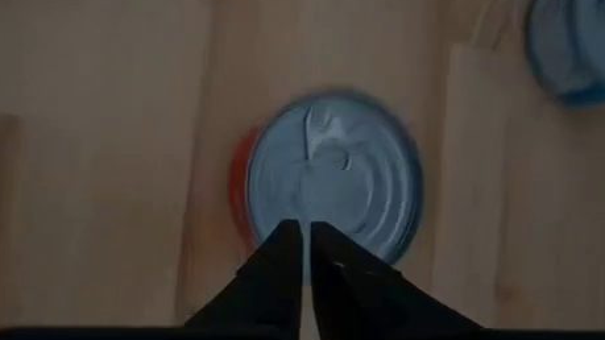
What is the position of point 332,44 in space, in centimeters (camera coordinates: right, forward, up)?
(1.5, 22.2, 6.5)

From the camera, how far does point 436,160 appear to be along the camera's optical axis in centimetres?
24.5

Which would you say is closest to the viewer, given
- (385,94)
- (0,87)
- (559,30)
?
(0,87)

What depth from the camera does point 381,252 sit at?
19.1 centimetres

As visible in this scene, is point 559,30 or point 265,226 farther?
point 559,30

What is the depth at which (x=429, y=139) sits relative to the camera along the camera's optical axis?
244 millimetres

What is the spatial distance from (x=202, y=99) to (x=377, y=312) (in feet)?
0.499

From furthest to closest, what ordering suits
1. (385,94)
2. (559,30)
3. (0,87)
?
(559,30)
(385,94)
(0,87)

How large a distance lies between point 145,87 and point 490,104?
0.198m

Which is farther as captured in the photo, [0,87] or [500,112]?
[500,112]

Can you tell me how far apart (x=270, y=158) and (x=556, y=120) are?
0.694ft

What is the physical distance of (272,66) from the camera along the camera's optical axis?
0.684 feet

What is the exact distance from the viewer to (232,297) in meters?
0.065

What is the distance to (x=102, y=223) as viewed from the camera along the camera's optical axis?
0.174m

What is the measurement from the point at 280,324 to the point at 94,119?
0.151m

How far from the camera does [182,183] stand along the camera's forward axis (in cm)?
18.8

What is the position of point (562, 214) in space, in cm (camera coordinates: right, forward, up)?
(16.5, 28.3, -2.8)

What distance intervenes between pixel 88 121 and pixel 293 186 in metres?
0.090

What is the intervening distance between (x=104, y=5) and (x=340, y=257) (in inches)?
6.30

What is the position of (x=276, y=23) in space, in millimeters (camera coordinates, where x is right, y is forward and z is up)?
(-13, 210, 73)

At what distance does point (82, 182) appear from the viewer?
17.2 centimetres

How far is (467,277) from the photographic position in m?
0.250

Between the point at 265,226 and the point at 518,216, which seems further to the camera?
the point at 518,216
